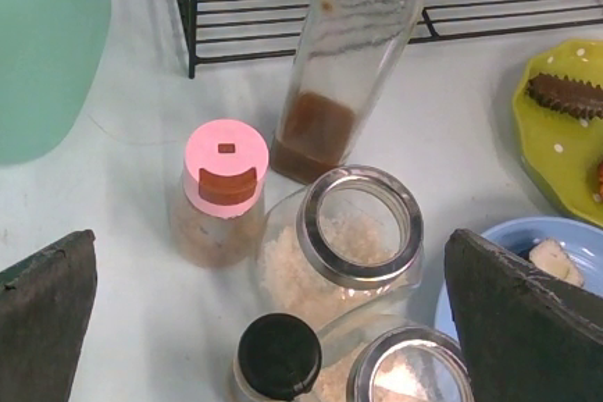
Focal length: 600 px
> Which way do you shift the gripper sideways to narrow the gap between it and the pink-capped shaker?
Left
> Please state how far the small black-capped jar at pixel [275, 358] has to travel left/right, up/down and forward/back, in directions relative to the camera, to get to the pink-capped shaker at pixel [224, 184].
28mm left; 82mm up; 37mm forward
